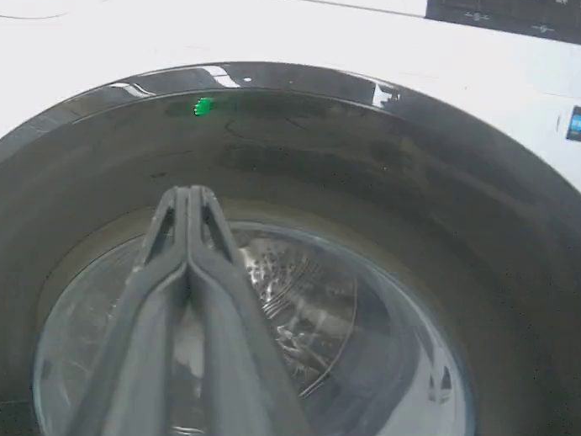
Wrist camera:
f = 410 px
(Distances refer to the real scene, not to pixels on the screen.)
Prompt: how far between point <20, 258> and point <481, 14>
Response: ~35.9 cm

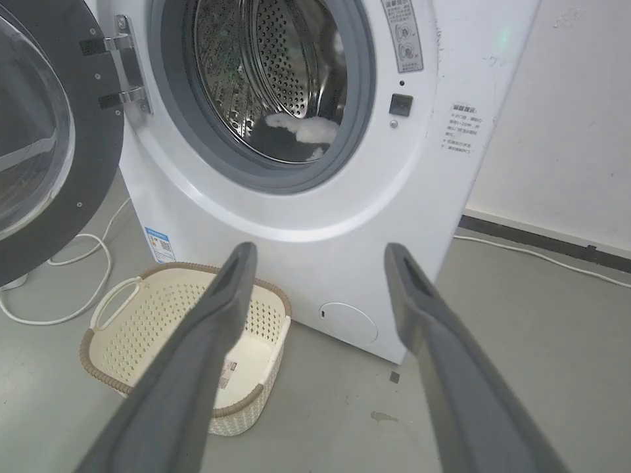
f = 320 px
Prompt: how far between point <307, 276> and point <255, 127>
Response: ~31.1 cm

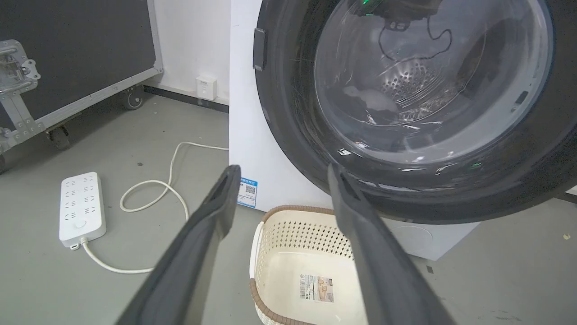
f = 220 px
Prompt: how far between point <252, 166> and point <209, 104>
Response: ~74.7 cm

